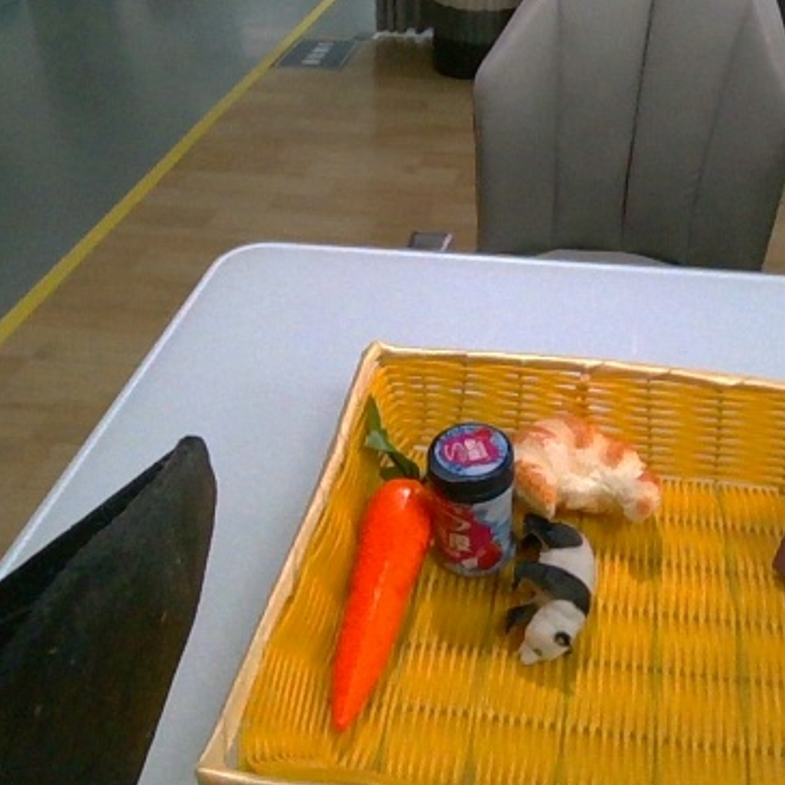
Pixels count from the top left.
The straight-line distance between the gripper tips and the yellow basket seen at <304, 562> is 0.355m.
